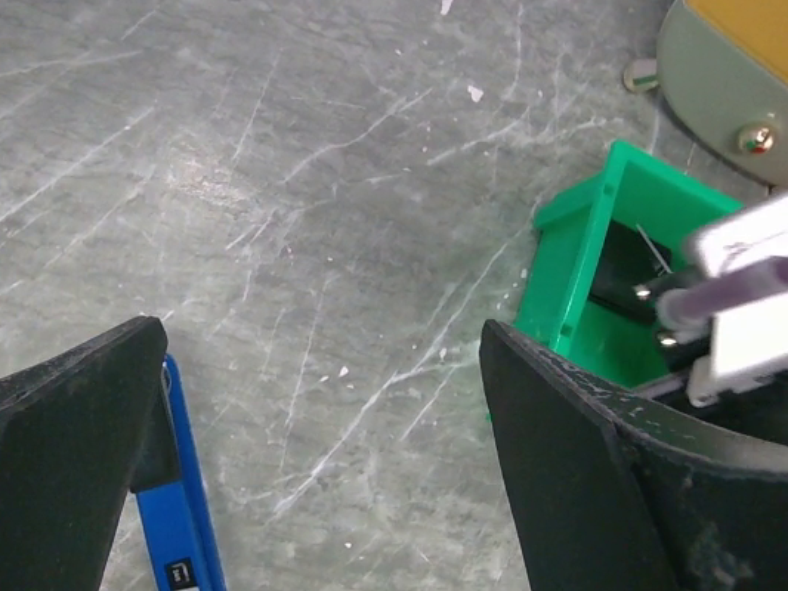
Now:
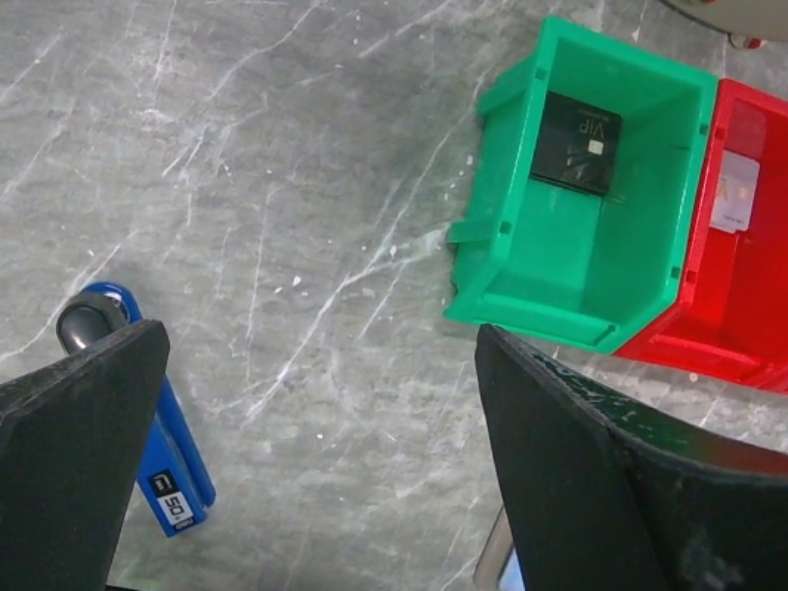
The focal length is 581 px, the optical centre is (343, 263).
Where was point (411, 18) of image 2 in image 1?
[477, 135]
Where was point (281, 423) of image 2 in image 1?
[309, 524]
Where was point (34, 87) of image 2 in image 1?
[120, 151]
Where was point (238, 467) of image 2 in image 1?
[257, 570]
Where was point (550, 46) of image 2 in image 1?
[619, 166]
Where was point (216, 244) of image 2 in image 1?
[268, 323]
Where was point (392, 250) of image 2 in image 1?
[442, 352]
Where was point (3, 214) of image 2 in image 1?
[64, 265]
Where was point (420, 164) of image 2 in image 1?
[476, 271]
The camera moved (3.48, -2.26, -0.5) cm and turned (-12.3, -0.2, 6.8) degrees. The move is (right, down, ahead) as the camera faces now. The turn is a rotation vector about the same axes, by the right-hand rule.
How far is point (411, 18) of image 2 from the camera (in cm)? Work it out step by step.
In image 1: (477, 135)
Lens distortion: small
Corrected for the turn = (477, 135) rotated by (12.3, 0.2, -6.8) degrees = (465, -21)
Shift in x = 465 - 411 = 54 px
Pixels from centre = 465 - 343 = 122 px
Depth = (focal length * move right - pixels from centre * move ahead) / shift = (581 * 3.48 - 122 * (-0.5)) / 54 = (2021.88 - (-61)) / 54 = 2082.88 / 54 = 38.6 cm
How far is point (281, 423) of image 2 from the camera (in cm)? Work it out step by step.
In image 1: (309, 524)
Lens distortion: small
Corrected for the turn = (309, 524) rotated by (12.3, 0.2, -6.8) degrees = (335, 387)
Shift in x = 335 - 281 = 54 px
Pixels from centre = 335 - 343 = -8 px
Depth = (focal length * move right - pixels from centre * move ahead) / shift = (581 * 3.48 - (-8) * (-0.5)) / 54 = (2021.88 - 4) / 54 = 2017.88 / 54 = 37.4 cm
